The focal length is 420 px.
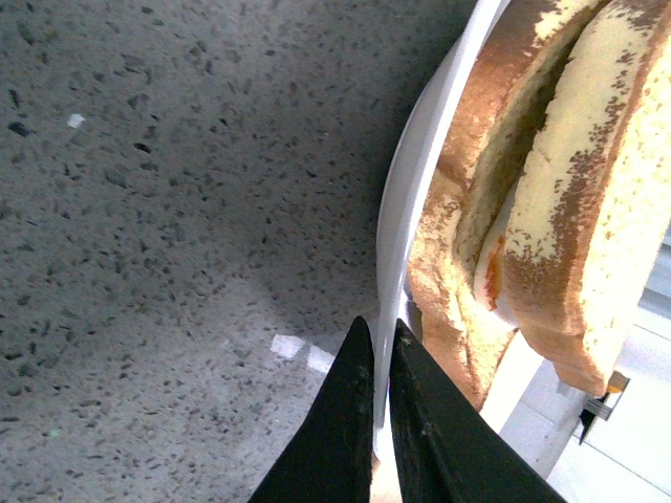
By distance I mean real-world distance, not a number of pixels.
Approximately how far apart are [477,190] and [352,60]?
4.8 centimetres

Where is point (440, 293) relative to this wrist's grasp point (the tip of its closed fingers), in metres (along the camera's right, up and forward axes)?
(0.019, 0.008, 0.015)

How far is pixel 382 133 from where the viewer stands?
0.424 feet

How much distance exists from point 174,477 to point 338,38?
0.441ft

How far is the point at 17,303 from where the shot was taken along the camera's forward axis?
0.262 ft

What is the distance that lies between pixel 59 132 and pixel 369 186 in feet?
0.28

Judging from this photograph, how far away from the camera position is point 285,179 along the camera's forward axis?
0.365ft

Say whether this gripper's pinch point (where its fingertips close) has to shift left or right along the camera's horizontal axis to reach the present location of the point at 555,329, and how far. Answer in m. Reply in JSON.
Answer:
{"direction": "right", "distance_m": 0.046}

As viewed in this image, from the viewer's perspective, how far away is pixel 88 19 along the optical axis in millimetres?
71

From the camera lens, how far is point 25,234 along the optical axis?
7.6cm

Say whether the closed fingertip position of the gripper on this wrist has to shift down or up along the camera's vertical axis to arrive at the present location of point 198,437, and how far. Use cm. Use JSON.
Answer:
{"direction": "down", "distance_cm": 3.7}

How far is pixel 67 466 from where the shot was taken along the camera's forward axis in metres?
0.10

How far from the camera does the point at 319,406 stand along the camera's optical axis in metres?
0.07

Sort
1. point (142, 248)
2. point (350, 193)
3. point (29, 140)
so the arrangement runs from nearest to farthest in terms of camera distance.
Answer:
point (29, 140) → point (142, 248) → point (350, 193)

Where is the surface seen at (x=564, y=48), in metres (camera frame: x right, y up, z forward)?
(0.052, 0.047, 0.094)

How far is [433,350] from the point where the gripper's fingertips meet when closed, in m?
0.04

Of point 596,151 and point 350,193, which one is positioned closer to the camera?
point 596,151

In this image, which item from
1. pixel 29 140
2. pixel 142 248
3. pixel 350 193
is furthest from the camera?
pixel 350 193

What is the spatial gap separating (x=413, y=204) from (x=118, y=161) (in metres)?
0.06

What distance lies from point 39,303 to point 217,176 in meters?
0.04

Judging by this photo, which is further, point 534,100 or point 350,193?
point 350,193

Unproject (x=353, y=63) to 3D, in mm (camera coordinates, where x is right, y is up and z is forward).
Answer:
(5, 52, 111)

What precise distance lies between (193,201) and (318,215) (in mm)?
40

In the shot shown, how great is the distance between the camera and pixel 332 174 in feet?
0.40

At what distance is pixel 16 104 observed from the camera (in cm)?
6.9

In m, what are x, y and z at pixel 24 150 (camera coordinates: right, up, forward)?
(-0.054, 0.019, 0.072)
